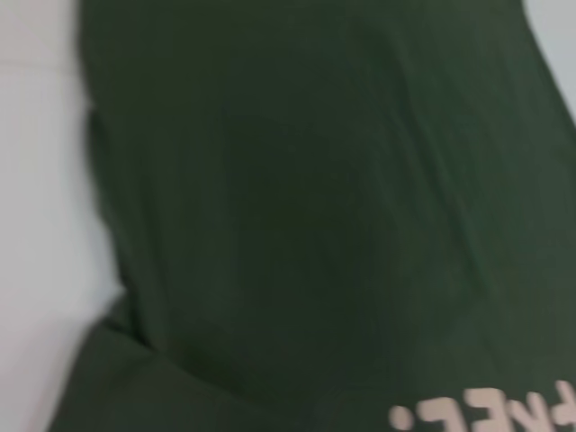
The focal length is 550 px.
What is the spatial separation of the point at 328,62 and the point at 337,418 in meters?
0.269

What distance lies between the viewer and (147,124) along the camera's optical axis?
1.080 ft

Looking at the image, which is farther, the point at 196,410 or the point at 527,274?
the point at 527,274

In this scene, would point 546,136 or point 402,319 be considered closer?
point 402,319

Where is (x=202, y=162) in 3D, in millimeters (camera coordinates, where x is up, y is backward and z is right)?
(35, -336, -48)

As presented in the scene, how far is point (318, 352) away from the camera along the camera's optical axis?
0.310 metres

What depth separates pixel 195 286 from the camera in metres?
0.295

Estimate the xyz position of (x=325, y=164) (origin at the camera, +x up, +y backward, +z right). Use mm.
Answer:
(38, -382, 31)

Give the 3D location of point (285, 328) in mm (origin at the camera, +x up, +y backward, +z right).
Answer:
(-62, -308, 2)

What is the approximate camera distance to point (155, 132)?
33.0 centimetres

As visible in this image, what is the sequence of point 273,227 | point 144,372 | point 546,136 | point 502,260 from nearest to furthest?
point 144,372 < point 273,227 < point 502,260 < point 546,136

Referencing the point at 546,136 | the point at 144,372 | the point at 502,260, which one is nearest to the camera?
the point at 144,372

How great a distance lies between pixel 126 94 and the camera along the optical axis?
0.334 metres

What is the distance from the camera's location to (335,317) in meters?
0.327

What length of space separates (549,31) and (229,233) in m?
0.512

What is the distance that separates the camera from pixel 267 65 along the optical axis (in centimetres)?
40.2

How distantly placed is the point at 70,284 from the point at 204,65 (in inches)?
7.04

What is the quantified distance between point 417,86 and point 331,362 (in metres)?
0.267

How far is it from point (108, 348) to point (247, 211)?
0.115 m

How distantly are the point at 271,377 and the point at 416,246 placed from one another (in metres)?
0.151

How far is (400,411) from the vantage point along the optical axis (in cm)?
31.7

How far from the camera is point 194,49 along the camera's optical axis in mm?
376

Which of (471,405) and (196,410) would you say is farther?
(471,405)
